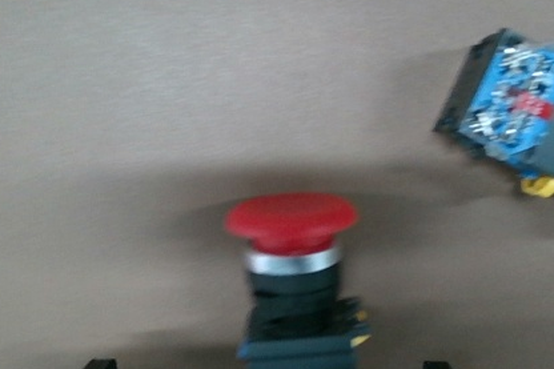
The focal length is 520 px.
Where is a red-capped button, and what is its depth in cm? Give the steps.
Position in the image: (297, 224)
Edges: (227, 227), (354, 221)
Span in the image = √((354 − 227)² + (227 − 221)²) = 127 px
True span ≈ 3.8 cm
Depth = focal length × true span ÷ span in the image = 520 × 3.8 ÷ 127 = 15.6 cm
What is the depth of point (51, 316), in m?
0.17
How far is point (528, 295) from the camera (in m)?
0.18
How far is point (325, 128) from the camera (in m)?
0.17
